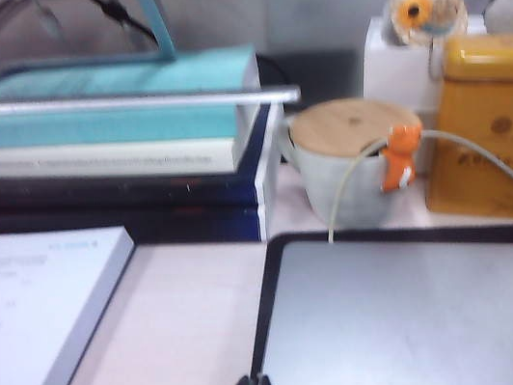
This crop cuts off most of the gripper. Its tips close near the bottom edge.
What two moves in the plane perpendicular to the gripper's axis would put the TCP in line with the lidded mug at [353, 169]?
right by 4.2 cm and down by 5.5 cm
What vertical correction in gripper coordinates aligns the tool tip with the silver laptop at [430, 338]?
down by 9.7 cm
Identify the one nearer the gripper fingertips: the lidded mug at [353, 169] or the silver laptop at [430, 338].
the silver laptop
